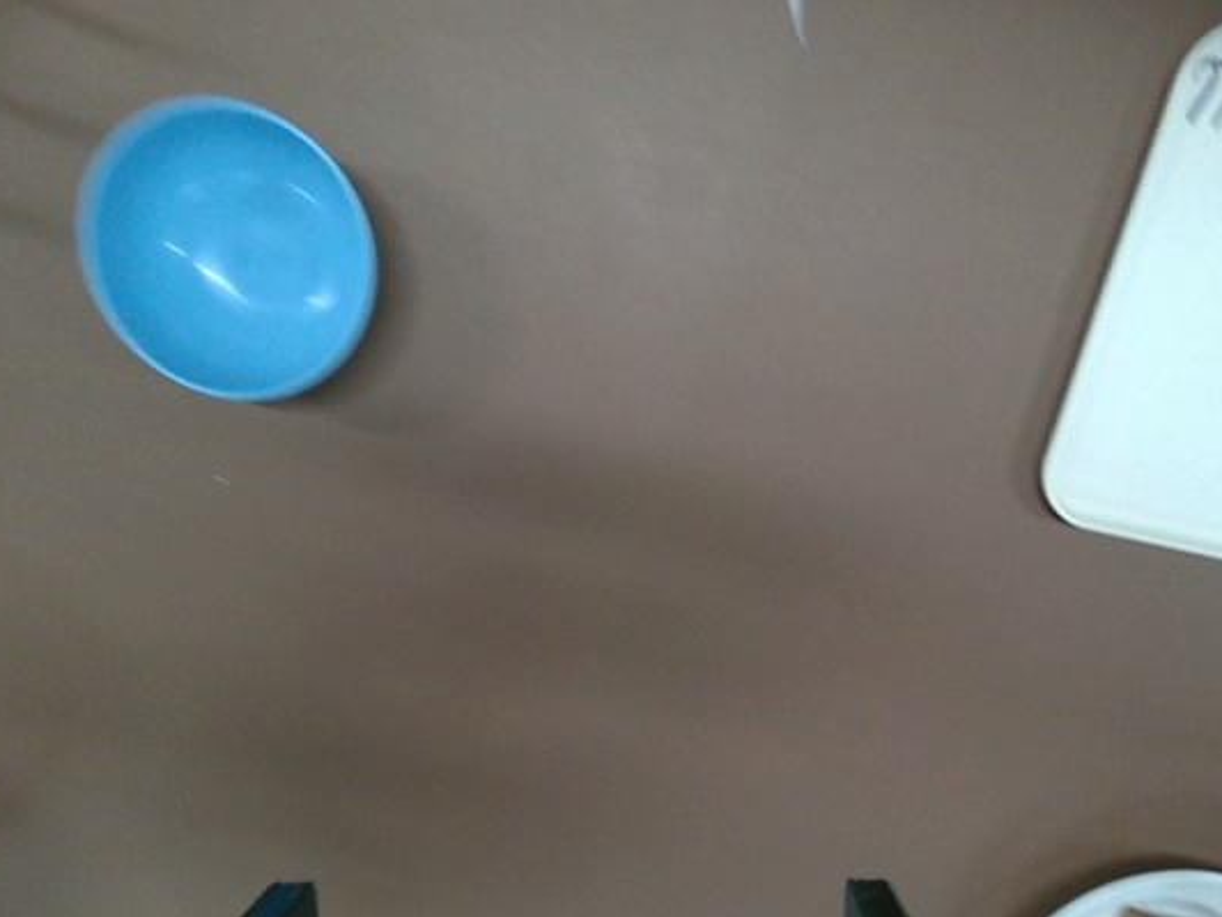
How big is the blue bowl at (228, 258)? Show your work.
Actual span ≈ 13.5 cm
Edges: (129, 345), (324, 150)
Apparent span = √((324 - 129)² + (345 - 150)²) = 276 px
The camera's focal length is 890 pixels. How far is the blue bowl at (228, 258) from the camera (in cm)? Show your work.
Depth = focal length · actual span / apparent span = 890 · 13.5 / 276 = 43.5 cm
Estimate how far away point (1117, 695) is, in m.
0.54
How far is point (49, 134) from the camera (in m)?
0.45
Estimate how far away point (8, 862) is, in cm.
55.6
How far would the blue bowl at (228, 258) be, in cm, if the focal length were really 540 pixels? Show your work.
Depth = focal length · actual span / apparent span = 540 · 13.5 / 276 = 26.4 cm
